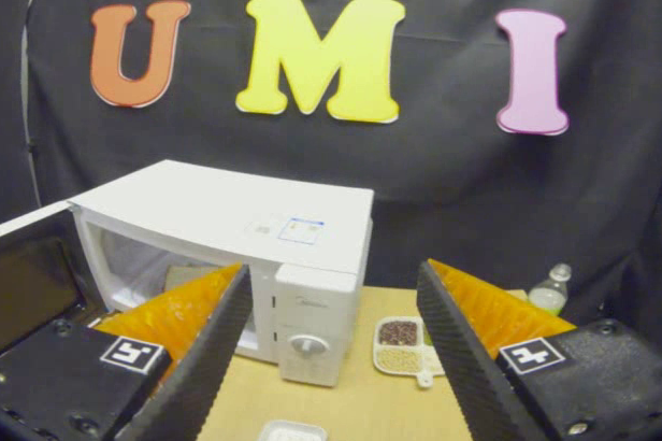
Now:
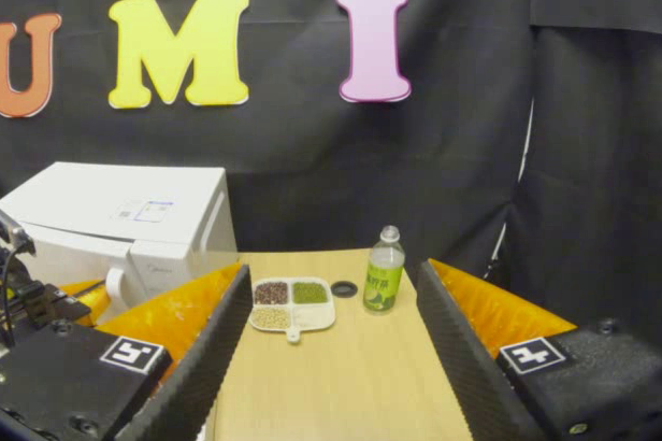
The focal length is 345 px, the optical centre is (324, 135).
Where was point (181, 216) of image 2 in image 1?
[337, 240]
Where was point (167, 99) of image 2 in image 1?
[305, 108]
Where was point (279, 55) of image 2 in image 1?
[434, 74]
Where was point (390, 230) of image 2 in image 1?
[561, 269]
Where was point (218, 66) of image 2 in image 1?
[368, 78]
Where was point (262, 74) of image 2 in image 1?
[414, 93]
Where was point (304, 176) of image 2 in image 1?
[446, 209]
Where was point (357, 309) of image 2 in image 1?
hidden
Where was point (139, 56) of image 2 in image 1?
[278, 58]
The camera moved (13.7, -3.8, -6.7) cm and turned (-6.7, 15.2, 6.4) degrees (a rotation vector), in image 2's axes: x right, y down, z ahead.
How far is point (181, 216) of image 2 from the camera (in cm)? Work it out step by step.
Same point in image 1: (337, 240)
Lens distortion: too large to triangulate
Depth ≈ 48.2 cm
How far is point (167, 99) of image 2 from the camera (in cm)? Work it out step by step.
Same point in image 1: (305, 108)
Lens distortion: too large to triangulate
Depth ≈ 77.3 cm
